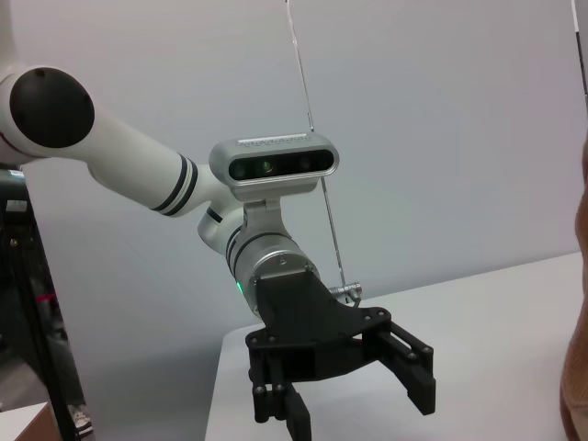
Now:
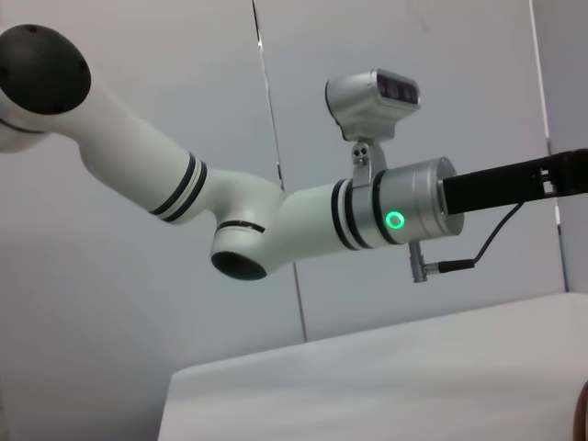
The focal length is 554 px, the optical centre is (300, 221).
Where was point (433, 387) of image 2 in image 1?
[467, 345]
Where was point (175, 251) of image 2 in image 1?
hidden
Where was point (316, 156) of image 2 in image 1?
[349, 124]
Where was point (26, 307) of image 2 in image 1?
[89, 279]
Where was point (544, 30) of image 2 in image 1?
out of view
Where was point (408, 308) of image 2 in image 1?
[446, 268]
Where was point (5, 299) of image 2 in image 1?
[70, 273]
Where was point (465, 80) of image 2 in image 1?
[499, 37]
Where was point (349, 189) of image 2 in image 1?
moved
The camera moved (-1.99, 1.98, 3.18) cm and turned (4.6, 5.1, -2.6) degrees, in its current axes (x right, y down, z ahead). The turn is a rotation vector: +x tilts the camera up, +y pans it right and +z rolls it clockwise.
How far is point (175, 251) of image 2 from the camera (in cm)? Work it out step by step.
Same point in image 1: hidden, so can't triangulate
Depth by eye ≈ 82.5 cm
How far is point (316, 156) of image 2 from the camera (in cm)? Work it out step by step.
Same point in image 1: (349, 124)
Lens distortion: small
Without the rotation = (349, 124) rotated by (-4.6, -5.1, 2.6) degrees = (303, 171)
Parallax in y = 171 - 156 = 15 px
Pixels from centre = 171 - 221 = -50 px
Depth = (focal length × move down - pixels from centre × move ahead) / parallax = (554 × 1.98 - (-50) × 3.18) / 15 = (1096.92 - (-159)) / 15 = 1255.92 / 15 = 83.7 cm
